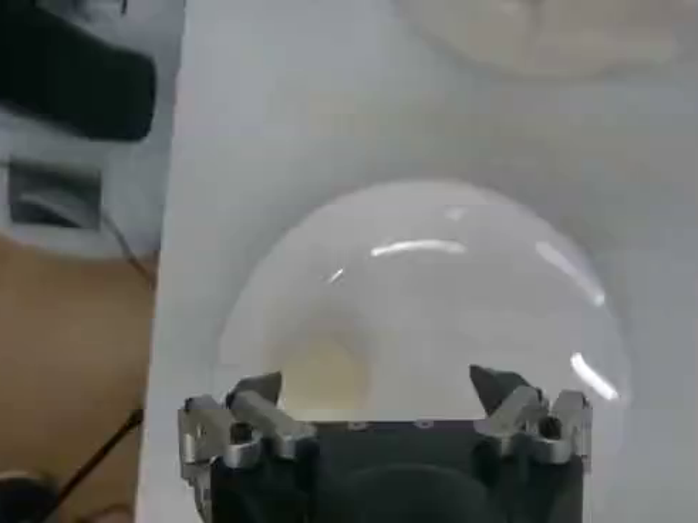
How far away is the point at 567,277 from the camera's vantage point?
355 millimetres

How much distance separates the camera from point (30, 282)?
109.6cm

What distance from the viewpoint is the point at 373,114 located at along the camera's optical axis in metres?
0.38

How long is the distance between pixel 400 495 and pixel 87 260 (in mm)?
1183

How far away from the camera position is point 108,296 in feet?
3.61

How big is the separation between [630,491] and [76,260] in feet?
3.80

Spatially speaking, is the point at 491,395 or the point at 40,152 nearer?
the point at 491,395

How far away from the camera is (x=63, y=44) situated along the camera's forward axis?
0.72 m

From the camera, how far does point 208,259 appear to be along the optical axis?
36.6cm

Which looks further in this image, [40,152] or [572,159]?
[40,152]

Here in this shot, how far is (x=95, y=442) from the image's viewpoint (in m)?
1.08

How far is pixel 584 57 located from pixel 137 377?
1.09 meters

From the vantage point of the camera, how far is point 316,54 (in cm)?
37.7

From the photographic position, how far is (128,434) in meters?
1.09

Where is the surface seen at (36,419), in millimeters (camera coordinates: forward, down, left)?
(1082, 371, 733)

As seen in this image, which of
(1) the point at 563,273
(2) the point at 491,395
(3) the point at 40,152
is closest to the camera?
(2) the point at 491,395

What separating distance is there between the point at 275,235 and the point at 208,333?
93 mm

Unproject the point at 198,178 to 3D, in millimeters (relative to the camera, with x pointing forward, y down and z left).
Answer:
(368, -65, 119)

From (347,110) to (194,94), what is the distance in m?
0.12

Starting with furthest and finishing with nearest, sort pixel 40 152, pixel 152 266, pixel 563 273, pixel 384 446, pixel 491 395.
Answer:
pixel 152 266, pixel 40 152, pixel 563 273, pixel 491 395, pixel 384 446

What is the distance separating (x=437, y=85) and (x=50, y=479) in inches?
48.30

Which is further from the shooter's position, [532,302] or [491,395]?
[532,302]

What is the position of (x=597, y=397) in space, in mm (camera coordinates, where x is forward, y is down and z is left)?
(357, 107, -196)
